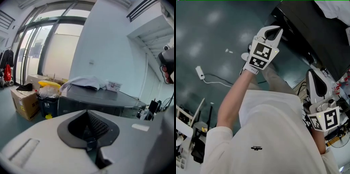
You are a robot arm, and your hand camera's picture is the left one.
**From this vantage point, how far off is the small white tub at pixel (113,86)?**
44.6 cm

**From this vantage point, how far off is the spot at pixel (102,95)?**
27.1 cm

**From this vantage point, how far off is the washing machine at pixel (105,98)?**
22.4 cm

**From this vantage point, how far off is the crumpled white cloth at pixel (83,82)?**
33.7 cm

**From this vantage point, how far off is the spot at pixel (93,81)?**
34.6 cm

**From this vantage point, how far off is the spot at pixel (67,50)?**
109.5 cm

